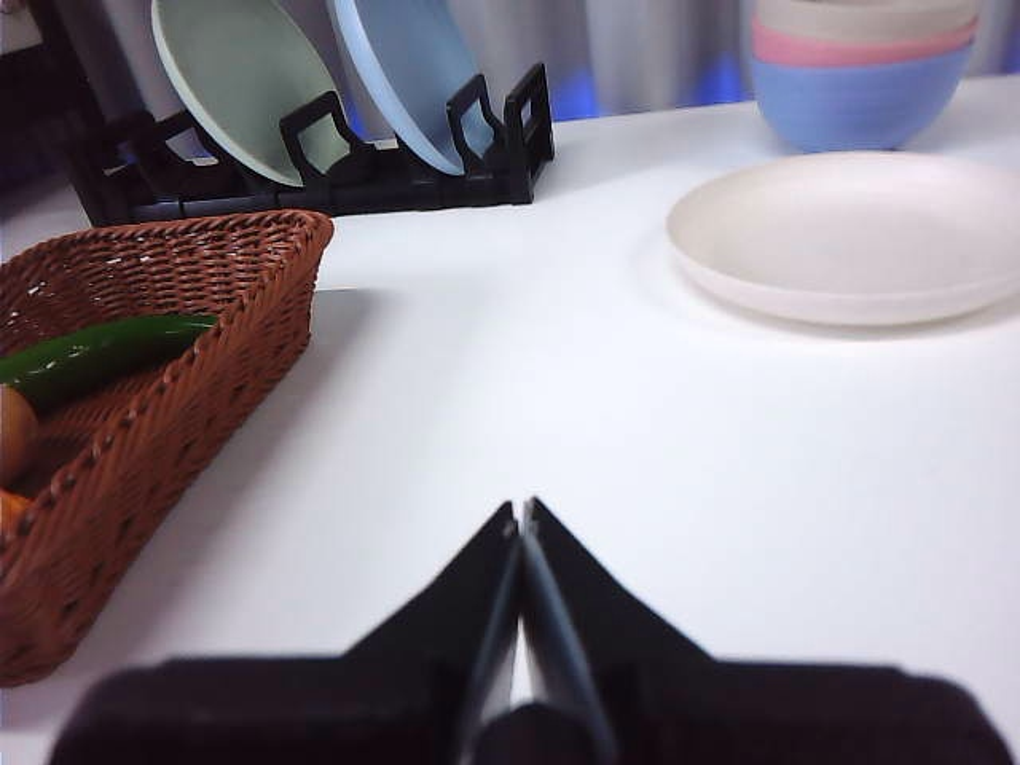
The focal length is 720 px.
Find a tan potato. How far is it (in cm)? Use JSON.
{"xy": [19, 426], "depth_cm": 29.9}
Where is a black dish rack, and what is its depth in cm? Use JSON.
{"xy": [125, 171], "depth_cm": 66.7}
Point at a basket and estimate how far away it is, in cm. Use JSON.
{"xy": [125, 447], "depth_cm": 25.5}
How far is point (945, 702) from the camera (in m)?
0.055
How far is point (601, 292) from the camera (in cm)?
43.0
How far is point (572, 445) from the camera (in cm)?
31.3
